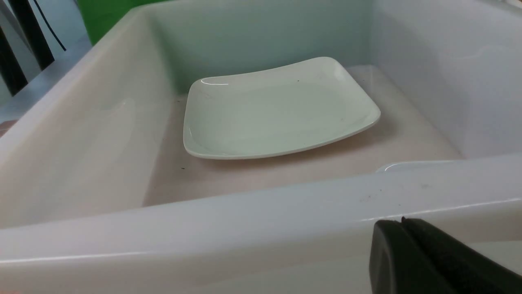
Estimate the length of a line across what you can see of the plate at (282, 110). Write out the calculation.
True size ≈ 23.7 cm
Opposite edges: (183, 127), (366, 94)
Size in the image = √((366 − 183)² + (127 − 94)²) = 186 px
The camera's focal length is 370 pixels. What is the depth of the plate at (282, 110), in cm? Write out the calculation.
Distance = focal length × true size ÷ size in the image = 370 × 23.7 ÷ 186 = 47.1 cm
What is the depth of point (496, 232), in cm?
14.6
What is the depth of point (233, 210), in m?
0.156
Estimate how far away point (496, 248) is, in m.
0.152
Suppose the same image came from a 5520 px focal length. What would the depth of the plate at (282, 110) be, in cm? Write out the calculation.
Distance = focal length × true size ÷ size in the image = 5520 × 23.7 ÷ 186 = 703.4 cm
